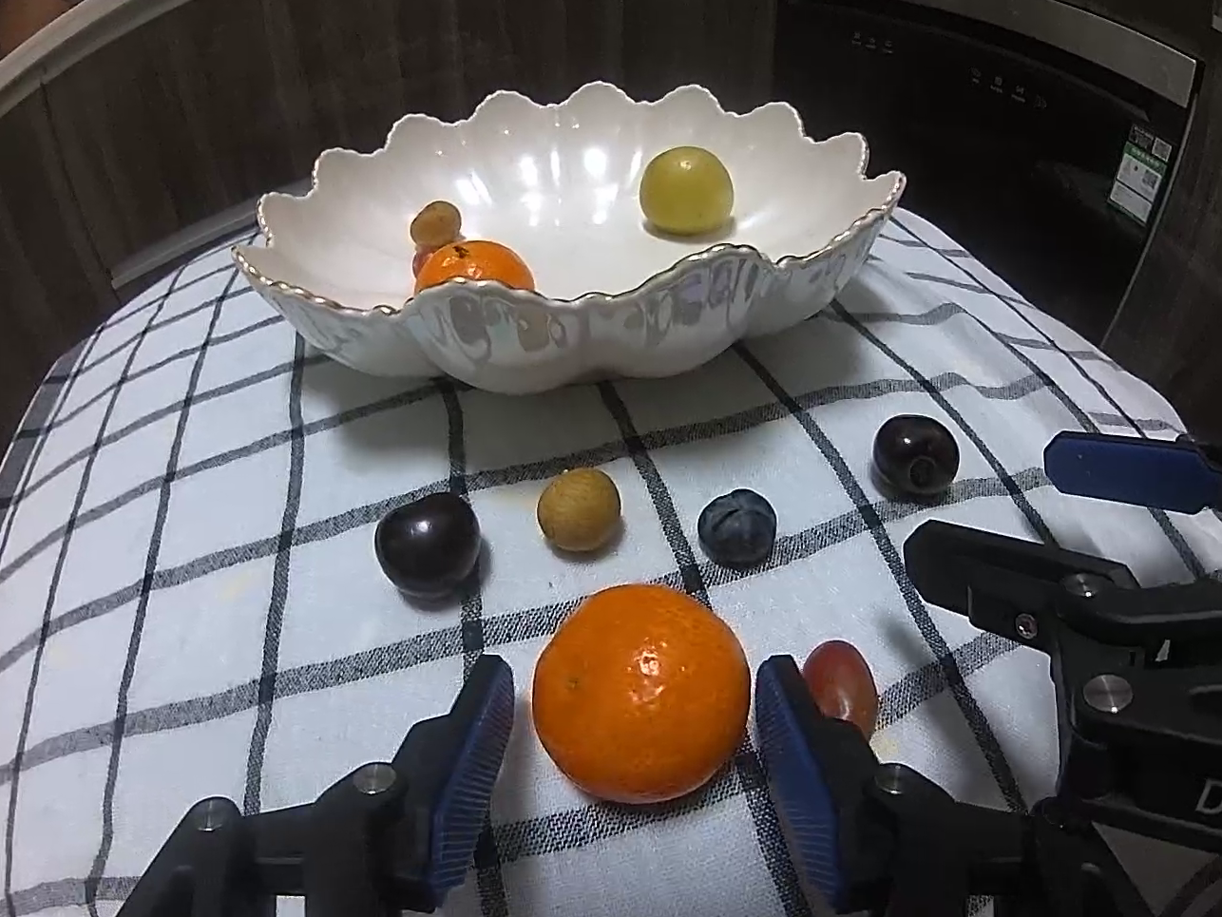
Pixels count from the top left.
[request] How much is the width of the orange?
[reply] ~4.2 centimetres
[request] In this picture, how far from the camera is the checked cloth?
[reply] ~14.1 centimetres
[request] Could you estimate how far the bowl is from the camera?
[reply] ~16.2 centimetres
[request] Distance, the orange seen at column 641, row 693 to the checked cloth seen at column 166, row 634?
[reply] ~15.7 centimetres
